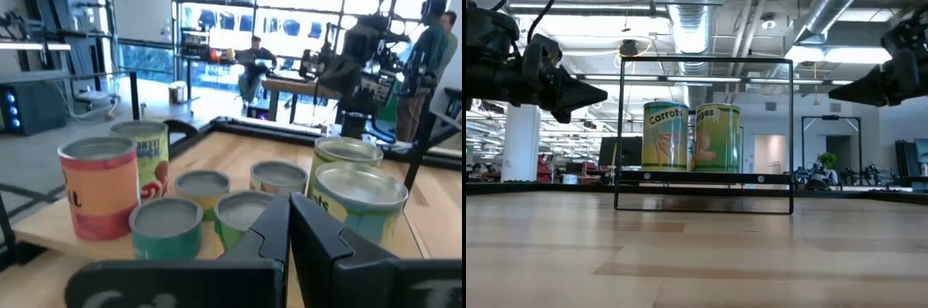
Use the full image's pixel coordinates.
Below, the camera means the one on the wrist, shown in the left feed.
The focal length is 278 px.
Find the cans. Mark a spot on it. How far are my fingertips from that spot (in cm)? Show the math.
Where the fingertips would meet: pixel (287, 205), depth ≈ 11.0 cm
Cans: pixel (97, 188), depth ≈ 24.3 cm
Ahead = object depth - fingertip depth = 24.3 - 11.0 = 13.3 cm
Right of the fingertips ≈ -15.5 cm
Down from the fingertips ≈ 0.9 cm
Straight-line distance = √(ahead² + right² + down²) = √(13.3² + (-15.5)² + 0.9²) = 20.4 cm
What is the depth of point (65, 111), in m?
3.001
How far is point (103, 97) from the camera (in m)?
3.451
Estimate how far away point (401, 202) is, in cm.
18.8
